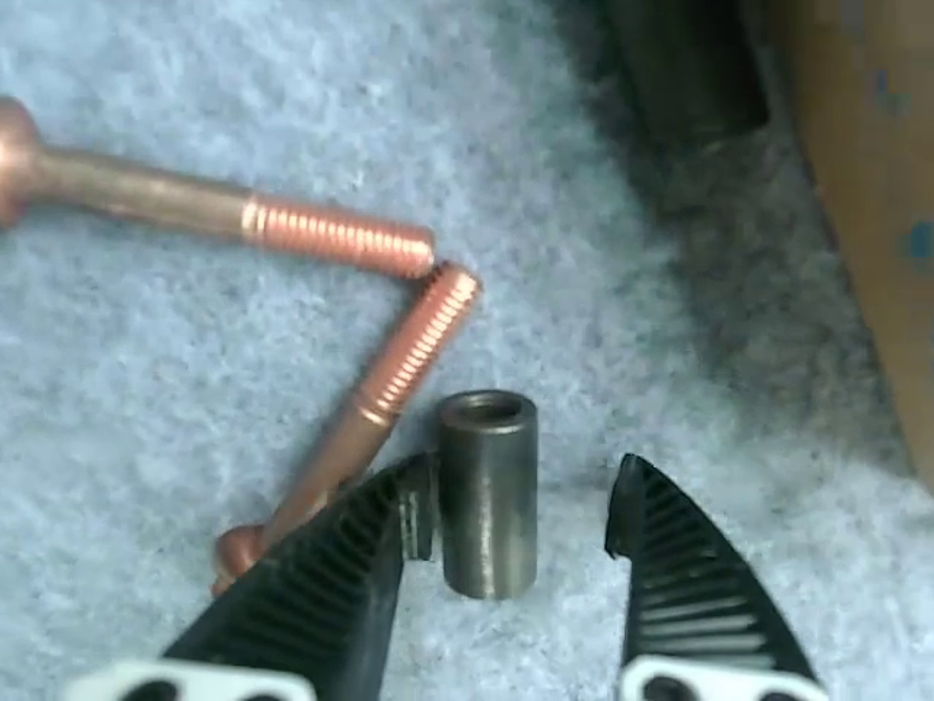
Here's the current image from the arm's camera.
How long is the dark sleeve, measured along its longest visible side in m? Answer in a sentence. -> I'd say 0.04 metres.
